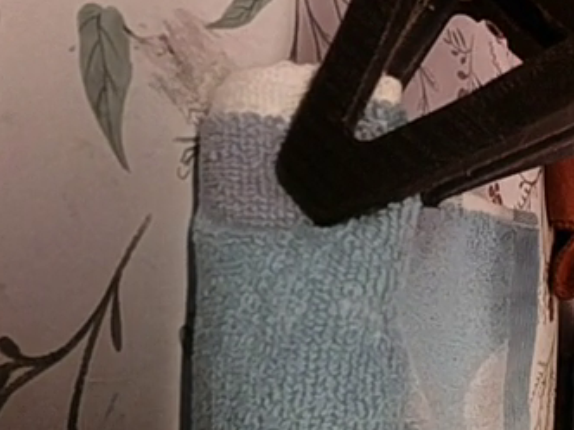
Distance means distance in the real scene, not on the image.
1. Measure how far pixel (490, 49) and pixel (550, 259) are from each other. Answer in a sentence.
The actual distance between pixel (490, 49) and pixel (550, 259) is close to 0.129 meters.
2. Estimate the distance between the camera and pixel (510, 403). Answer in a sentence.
Pixel (510, 403) sits 0.189 meters from the camera.
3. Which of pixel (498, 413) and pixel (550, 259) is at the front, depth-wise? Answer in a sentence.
The nearer to the camera, of pixel (498, 413) and pixel (550, 259), is pixel (498, 413).
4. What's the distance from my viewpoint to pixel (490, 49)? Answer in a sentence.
From where the picture was taken, pixel (490, 49) is about 0.277 meters away.
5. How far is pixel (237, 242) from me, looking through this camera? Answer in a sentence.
The distance between the camera and pixel (237, 242) comes out to 0.108 meters.
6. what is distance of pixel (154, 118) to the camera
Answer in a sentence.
The estimated depth of pixel (154, 118) from the camera is 0.112 meters.
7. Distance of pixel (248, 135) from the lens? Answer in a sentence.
Pixel (248, 135) has a depth from the camera of 0.110 meters.
